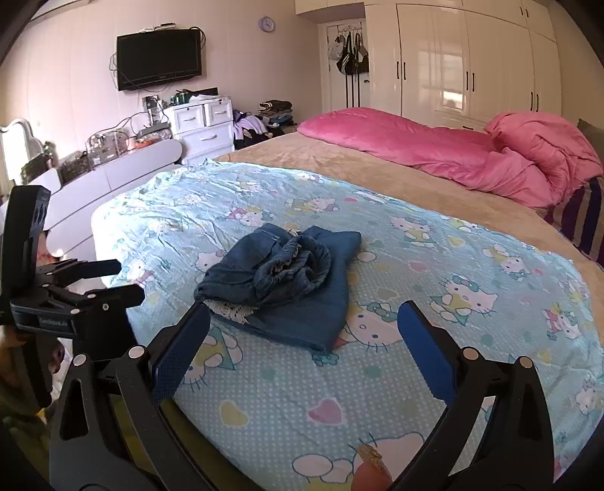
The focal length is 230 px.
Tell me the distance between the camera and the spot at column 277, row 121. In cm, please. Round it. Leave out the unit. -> 229
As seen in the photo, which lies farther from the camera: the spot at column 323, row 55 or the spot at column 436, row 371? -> spot at column 323, row 55
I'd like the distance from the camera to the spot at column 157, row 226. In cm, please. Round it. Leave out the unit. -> 51
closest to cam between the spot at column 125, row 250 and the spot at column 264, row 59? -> spot at column 125, row 250
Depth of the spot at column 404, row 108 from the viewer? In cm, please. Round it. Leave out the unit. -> 217
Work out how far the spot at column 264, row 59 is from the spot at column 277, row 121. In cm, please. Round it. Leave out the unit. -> 84
